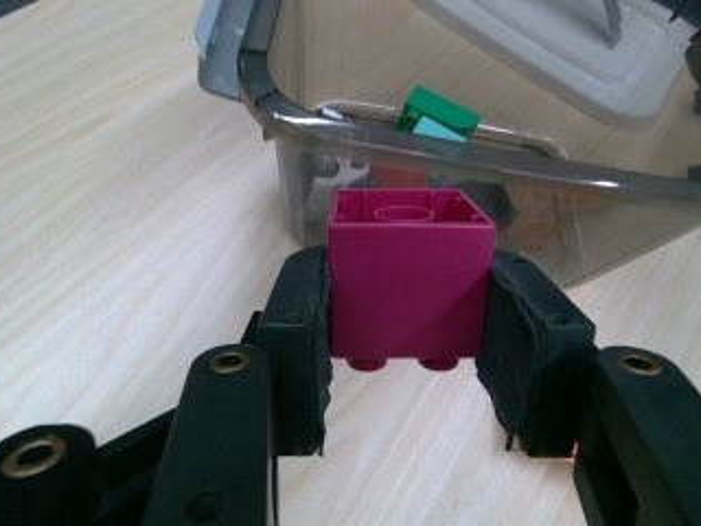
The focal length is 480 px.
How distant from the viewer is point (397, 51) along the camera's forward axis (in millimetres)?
374

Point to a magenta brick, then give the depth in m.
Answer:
(410,272), 0.094 m

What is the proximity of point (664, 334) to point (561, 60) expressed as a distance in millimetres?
231

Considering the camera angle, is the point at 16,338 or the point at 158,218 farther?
the point at 158,218

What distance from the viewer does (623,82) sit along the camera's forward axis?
0.386 m

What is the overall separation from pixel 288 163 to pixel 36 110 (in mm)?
204

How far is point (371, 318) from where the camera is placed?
0.097 metres

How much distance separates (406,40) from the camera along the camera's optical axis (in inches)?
15.03

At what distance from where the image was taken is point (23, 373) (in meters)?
0.235

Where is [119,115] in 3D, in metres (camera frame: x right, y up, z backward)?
(-0.149, 0.096, -0.310)

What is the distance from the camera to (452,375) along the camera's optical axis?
0.872 ft

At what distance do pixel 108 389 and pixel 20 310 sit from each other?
0.064m

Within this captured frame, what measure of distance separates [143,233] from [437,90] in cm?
23.4

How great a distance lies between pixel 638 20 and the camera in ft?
1.367

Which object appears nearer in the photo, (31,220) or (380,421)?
(380,421)

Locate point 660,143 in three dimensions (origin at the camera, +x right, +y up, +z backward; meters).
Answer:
(0.206, 0.079, -0.308)

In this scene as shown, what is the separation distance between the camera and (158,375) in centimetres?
24.4
